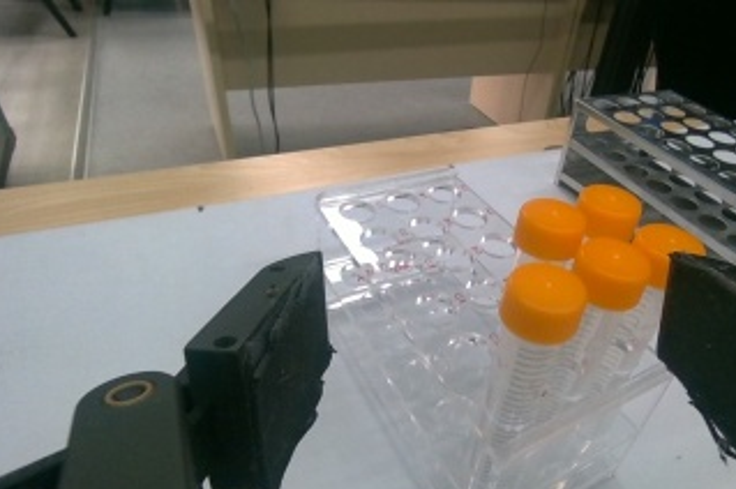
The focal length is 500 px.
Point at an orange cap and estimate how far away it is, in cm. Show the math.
Position in the image: (543, 303)
Edges: (506, 293), (581, 314)
Size in the image = √((581 - 506)² + (314 - 293)²) = 78 px
Real size ≈ 1.9 cm
Depth = focal length × real size / size in the image = 500 × 1.9 / 78 = 12.2 cm
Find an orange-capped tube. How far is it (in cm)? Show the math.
Position in the image: (610, 206)
Edges: (577, 207), (641, 216)
Size in the image = √((641 - 577)² + (216 - 207)²) = 65 px
Real size ≈ 2.0 cm
Depth = focal length × real size / size in the image = 500 × 2.0 / 65 = 15.4 cm
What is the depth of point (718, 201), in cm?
31.0
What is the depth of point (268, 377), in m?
0.070
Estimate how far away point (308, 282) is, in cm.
8.8
